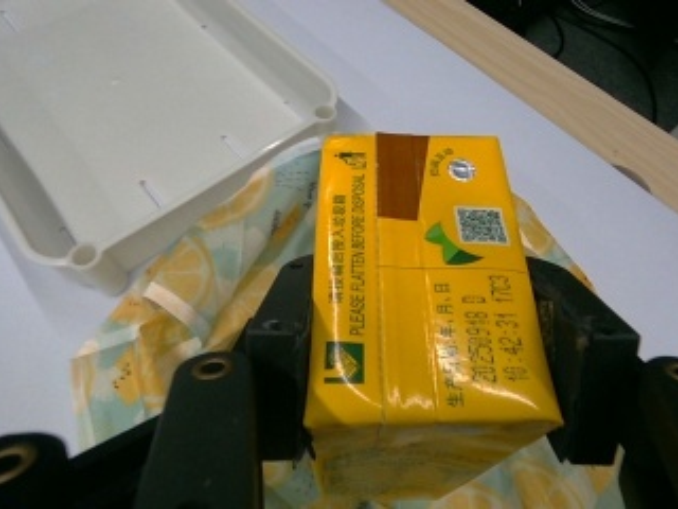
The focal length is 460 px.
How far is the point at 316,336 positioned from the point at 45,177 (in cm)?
31.9

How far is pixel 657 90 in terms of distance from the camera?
1302 mm

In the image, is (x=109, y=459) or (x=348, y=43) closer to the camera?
(x=109, y=459)

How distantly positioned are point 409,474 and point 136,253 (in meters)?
0.215

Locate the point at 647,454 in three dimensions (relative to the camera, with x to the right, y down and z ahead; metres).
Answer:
(0.044, 0.029, 0.062)

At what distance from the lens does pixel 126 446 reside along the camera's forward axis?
68 mm

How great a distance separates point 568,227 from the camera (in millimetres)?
297

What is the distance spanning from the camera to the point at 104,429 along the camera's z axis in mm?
238

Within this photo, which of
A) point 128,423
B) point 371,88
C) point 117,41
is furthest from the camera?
point 117,41

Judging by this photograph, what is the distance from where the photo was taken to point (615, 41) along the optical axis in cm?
141.1

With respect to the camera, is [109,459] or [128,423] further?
[128,423]

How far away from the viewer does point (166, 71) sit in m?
0.373

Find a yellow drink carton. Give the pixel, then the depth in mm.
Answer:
(418, 287), 81 mm

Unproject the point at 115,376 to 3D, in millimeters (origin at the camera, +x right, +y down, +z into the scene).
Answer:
(-116, 64, 249)

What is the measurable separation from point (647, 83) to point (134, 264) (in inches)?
61.78

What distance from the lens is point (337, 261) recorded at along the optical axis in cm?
8.5

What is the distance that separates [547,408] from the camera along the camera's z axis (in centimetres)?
7.0

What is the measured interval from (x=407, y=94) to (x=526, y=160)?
10.6 centimetres
